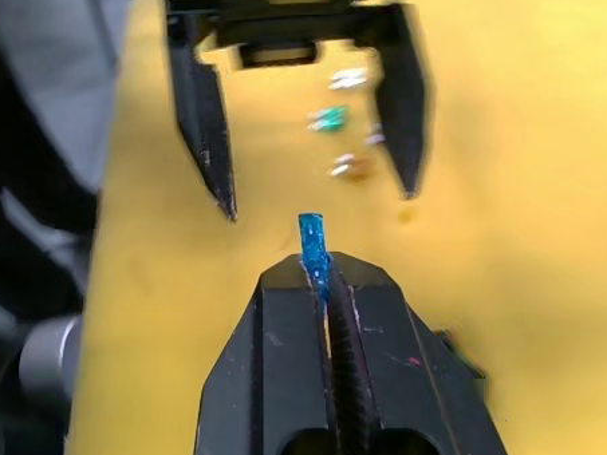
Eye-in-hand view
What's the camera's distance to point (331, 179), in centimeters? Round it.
31

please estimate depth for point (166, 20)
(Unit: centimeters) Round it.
18

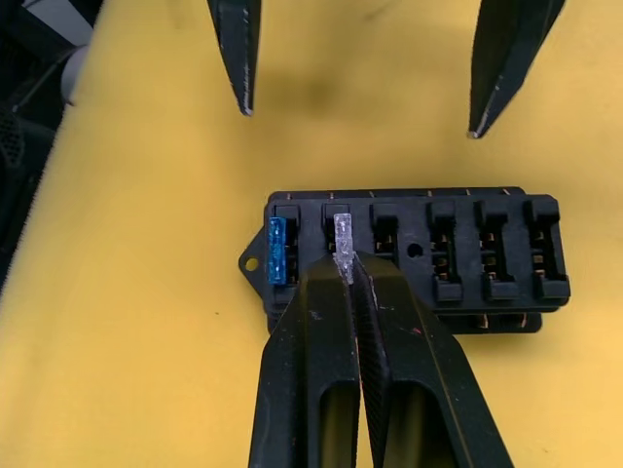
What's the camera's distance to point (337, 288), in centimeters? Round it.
8

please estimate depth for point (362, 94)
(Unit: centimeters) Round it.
15

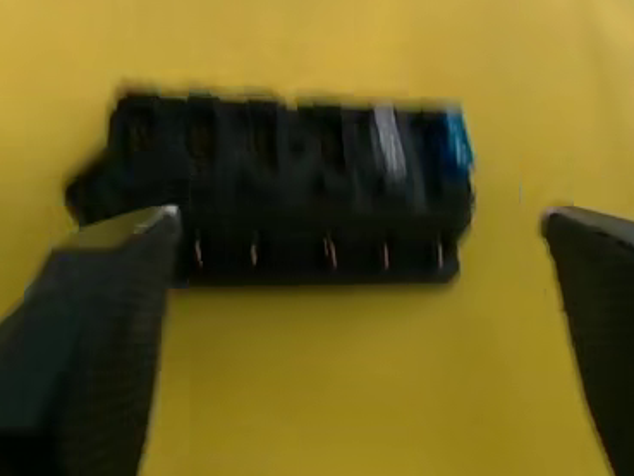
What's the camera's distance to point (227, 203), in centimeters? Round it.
16

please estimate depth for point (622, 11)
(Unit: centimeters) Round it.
29

